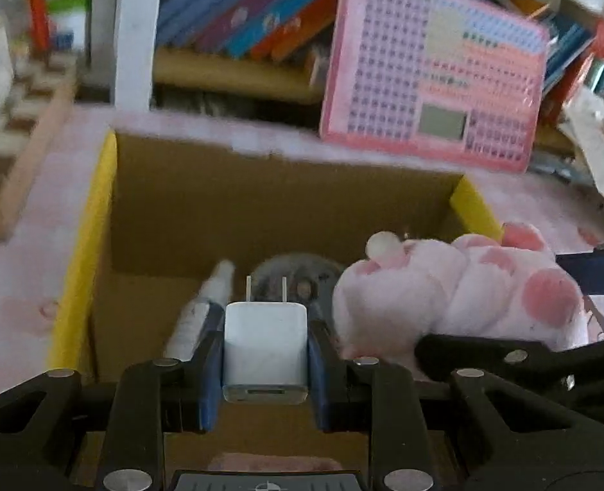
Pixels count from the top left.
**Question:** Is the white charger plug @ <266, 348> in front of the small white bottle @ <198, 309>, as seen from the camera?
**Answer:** Yes.

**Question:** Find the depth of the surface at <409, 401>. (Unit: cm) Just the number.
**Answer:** 8.4

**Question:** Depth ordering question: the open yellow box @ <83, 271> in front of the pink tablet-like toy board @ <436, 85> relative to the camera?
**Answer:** Yes.

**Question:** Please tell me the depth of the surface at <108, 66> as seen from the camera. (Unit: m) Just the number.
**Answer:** 0.530

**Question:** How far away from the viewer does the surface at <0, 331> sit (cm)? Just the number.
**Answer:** 26.5

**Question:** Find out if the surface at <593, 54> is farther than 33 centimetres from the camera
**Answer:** Yes.

